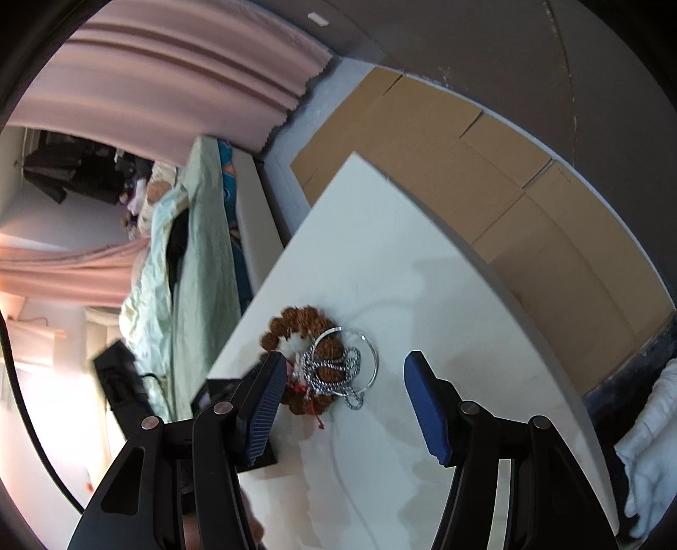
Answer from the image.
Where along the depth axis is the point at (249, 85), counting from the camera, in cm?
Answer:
around 97.8 cm
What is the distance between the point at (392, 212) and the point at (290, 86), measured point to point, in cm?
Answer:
around 144.5 cm
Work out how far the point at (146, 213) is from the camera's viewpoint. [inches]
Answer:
around 55.3 in
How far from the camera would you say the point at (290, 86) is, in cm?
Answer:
around 109.2 cm
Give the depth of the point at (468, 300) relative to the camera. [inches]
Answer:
around 5.2 in
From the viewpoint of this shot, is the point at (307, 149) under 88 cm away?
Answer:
no
